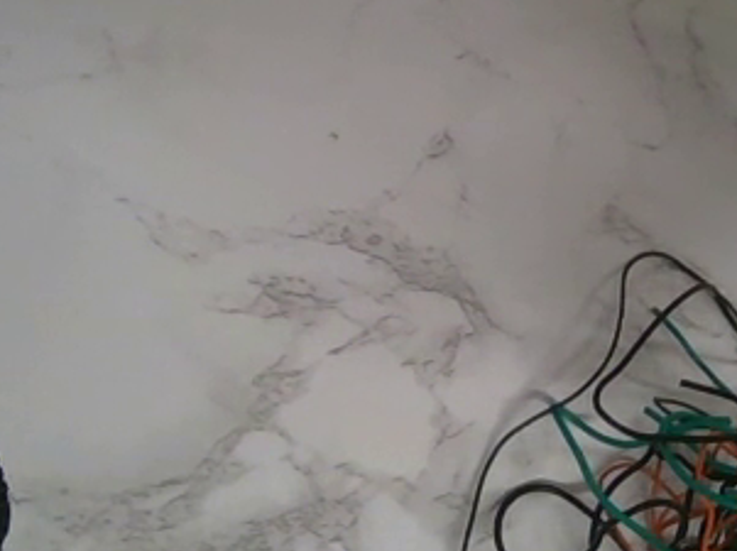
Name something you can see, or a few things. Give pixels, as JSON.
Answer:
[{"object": "cables", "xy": [650, 464]}]

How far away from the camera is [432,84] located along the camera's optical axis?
34.4 cm

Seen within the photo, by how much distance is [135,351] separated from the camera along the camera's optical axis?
291 mm

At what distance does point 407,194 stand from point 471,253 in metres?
0.03

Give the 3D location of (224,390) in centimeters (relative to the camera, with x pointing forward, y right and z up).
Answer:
(30.3, -4.3, -3.4)

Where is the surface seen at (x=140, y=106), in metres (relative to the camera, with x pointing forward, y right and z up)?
(0.293, -0.068, 0.052)

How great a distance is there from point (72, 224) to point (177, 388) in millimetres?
58

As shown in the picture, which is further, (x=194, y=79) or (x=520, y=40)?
(x=520, y=40)

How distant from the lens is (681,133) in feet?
1.34

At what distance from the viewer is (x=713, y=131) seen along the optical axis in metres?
0.42

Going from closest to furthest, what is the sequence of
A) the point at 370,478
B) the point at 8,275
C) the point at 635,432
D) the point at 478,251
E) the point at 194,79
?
1. the point at 8,275
2. the point at 194,79
3. the point at 370,478
4. the point at 478,251
5. the point at 635,432

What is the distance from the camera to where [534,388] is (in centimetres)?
36.2

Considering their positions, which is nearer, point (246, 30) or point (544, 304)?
point (246, 30)

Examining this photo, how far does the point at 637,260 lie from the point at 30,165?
0.24 meters

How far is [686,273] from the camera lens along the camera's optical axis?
1.324 ft

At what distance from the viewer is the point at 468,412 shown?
347 mm

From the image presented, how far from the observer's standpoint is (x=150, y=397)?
0.29 m

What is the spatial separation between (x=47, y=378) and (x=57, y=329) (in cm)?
1.4
